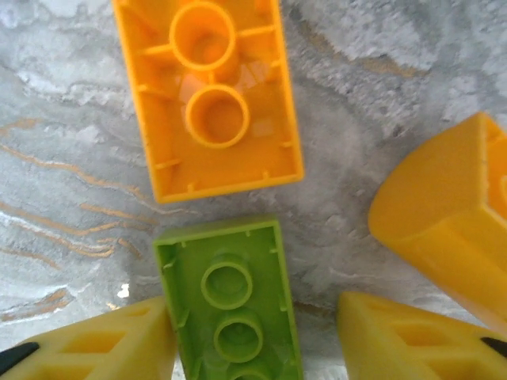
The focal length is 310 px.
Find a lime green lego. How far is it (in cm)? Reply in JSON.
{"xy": [224, 271], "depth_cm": 7.9}
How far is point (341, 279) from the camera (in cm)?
9.2
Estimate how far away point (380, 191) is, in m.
0.086
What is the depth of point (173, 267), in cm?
7.8
